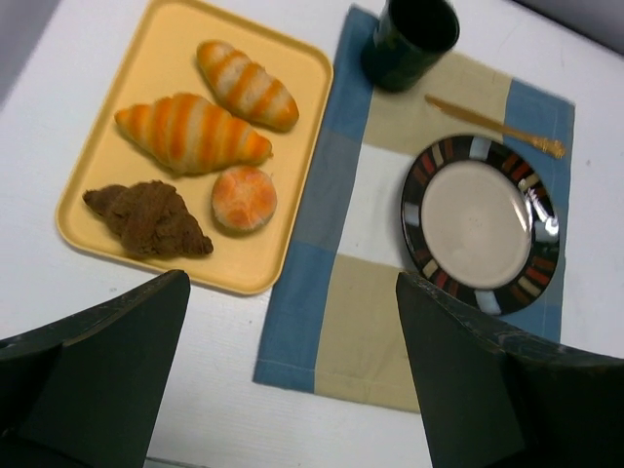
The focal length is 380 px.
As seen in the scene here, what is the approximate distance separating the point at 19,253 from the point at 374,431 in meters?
0.388

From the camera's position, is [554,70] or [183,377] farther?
[554,70]

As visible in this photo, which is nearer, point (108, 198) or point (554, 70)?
point (108, 198)

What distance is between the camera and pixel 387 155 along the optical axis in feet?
1.529

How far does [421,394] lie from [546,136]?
1.837ft

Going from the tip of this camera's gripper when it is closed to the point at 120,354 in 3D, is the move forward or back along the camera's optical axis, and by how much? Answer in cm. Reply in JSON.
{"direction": "back", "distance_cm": 5.1}

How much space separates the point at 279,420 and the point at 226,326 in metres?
0.107

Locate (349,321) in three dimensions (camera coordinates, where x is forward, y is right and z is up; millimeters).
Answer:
(411, 48, -90)

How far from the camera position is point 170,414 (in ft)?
1.159

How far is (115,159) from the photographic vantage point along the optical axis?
15.15 inches

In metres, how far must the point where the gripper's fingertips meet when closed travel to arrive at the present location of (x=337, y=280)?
0.273

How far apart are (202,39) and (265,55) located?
74 millimetres

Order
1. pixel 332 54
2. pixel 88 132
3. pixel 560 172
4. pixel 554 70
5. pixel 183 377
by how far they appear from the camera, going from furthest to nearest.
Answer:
pixel 554 70 → pixel 560 172 → pixel 332 54 → pixel 88 132 → pixel 183 377

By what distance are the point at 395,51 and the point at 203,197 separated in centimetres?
26.7

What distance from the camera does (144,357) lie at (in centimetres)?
11.3

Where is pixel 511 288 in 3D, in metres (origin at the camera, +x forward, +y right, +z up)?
(0.456, 0.248, -0.061)

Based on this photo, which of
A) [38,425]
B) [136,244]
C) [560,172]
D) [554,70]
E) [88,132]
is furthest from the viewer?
[554,70]

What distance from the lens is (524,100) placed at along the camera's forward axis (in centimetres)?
54.5

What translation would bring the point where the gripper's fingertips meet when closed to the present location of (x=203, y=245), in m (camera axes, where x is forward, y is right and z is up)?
(0.219, -0.092, 0.009)

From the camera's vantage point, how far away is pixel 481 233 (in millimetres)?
470

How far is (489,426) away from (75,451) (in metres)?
0.087

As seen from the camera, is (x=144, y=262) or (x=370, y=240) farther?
(x=370, y=240)

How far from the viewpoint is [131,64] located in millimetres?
408

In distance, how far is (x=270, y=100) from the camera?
406 mm

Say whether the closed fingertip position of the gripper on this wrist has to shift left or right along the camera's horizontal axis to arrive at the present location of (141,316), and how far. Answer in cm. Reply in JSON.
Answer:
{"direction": "left", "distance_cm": 4.2}

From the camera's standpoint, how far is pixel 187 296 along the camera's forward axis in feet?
0.511

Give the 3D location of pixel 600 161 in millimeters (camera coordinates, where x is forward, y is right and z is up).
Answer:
(562, 439, 113)
